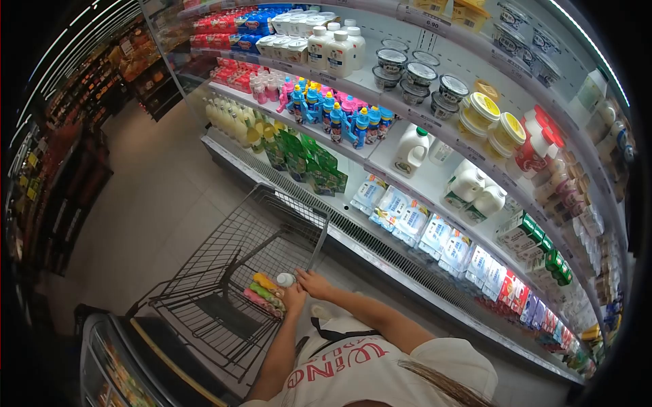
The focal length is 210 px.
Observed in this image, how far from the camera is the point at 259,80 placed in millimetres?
851

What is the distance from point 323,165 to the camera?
3.482 ft

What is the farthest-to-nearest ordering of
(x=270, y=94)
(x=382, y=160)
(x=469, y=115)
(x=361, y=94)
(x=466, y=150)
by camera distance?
(x=270, y=94) > (x=382, y=160) > (x=361, y=94) > (x=466, y=150) > (x=469, y=115)

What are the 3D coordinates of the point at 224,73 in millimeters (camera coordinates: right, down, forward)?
(-629, -826, 1004)

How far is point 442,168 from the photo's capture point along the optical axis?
2.679 ft

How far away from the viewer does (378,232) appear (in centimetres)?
103.6

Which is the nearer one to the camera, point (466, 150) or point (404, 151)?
point (466, 150)

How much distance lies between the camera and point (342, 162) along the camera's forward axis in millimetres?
1216

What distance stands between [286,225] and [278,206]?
12.1cm

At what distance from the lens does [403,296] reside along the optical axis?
1.134 metres

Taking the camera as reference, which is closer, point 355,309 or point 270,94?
point 355,309

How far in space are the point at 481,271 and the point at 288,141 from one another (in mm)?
1170

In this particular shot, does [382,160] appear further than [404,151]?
Yes

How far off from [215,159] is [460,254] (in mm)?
1851

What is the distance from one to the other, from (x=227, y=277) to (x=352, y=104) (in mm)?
1052

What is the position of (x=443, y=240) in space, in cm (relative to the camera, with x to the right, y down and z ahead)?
(54.7, 16.6, 84.5)

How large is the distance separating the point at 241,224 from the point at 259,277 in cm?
26.3

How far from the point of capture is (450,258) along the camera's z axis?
0.811m

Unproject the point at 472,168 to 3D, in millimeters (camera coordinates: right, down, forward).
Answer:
(488, -120, 560)

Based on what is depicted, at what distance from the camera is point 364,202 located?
1.057 metres

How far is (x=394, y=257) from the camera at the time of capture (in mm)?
1018

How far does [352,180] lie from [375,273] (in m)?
0.593

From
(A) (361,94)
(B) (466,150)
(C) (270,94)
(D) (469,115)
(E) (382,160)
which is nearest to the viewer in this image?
(D) (469,115)
